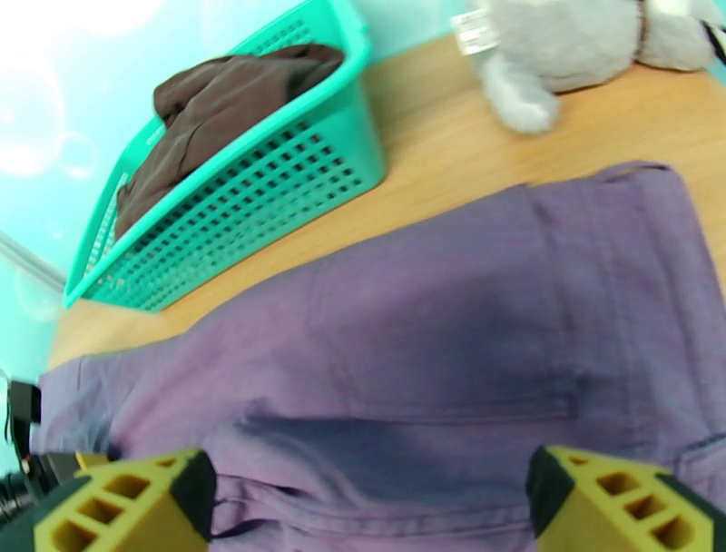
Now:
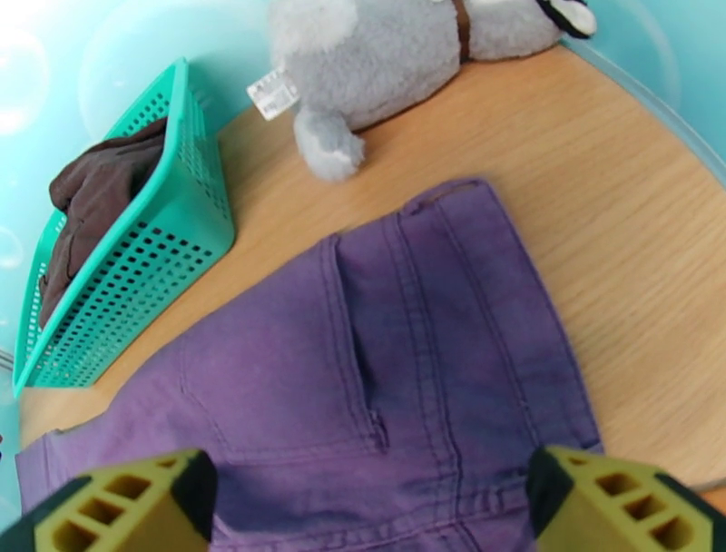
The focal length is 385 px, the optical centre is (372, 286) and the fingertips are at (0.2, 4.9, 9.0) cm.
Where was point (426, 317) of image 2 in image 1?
[622, 283]
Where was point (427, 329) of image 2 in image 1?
[624, 294]
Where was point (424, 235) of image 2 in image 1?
[621, 204]
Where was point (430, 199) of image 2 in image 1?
[620, 173]
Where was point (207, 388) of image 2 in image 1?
[346, 322]
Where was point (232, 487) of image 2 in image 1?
[356, 446]
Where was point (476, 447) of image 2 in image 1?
[670, 417]
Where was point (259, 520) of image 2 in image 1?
[401, 488]
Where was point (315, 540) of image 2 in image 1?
[476, 516]
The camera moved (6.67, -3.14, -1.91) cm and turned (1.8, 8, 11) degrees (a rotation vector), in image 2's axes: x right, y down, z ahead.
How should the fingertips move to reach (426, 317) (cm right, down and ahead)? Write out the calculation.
In image 1: (622, 283)
Lens distortion: too large to triangulate
Estimated depth ≈ 17.9 cm
Right of the camera = (x - centre x) * depth / focal length = (426 - 372) * 17.9 / 385 = 2.5 cm
Down from the camera = (y - centre y) * depth / focal length = (317 - 286) * 17.9 / 385 = 1.4 cm
Offset = (right, down, depth) - fingertips = (2.5, 1.4, 17.9) - (0.2, 4.9, 9.0) = (2.3, -3.5, 8.9) cm
Would closing now pinch that exact spot? no
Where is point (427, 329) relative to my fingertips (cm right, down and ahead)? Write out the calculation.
In image 1: (624, 294)
Lens distortion: too large to triangulate
Estimated depth ≈ 17.6 cm
Right of the camera = (x - centre x) * depth / focal length = (427 - 372) * 17.6 / 385 = 2.5 cm
Down from the camera = (y - centre y) * depth / focal length = (329 - 286) * 17.6 / 385 = 2.0 cm
Offset = (right, down, depth) - fingertips = (2.5, 2.0, 17.6) - (0.2, 4.9, 9.0) = (2.3, -2.9, 8.6) cm
Would closing now pinch that exact spot? no
